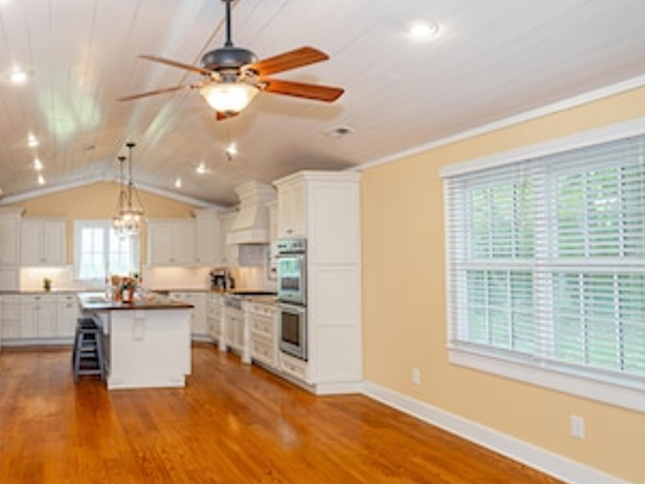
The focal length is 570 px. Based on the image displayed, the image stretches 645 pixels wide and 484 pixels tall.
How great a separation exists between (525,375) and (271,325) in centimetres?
319

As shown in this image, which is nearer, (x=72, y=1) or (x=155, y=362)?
(x=72, y=1)

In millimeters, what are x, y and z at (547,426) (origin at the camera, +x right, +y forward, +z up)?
(1351, 4032, -1184)

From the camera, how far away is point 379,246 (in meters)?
5.78

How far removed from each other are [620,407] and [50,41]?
3.84 m

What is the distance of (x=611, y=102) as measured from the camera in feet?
12.3

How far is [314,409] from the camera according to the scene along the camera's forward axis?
5201mm

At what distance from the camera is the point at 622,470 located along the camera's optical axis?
3.57 metres

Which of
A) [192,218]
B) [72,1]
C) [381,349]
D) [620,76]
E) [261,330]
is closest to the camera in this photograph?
[72,1]

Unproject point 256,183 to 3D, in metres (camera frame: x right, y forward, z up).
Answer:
(-0.93, 7.75, 0.77)

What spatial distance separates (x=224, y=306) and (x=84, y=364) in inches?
99.7

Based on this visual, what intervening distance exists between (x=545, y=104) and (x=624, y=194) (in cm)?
77

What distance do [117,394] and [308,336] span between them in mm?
2004

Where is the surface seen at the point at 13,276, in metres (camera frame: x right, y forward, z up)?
(-4.98, 8.38, -0.55)

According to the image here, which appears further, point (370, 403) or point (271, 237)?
point (271, 237)

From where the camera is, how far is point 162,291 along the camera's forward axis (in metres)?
9.36

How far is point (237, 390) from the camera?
19.1 ft

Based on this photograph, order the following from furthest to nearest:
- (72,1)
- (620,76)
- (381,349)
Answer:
(381,349) > (620,76) > (72,1)

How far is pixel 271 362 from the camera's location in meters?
6.77

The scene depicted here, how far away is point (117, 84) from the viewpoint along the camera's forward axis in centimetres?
427

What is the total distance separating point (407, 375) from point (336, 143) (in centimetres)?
218

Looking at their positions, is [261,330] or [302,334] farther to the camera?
[261,330]

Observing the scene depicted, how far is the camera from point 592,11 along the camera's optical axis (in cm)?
296
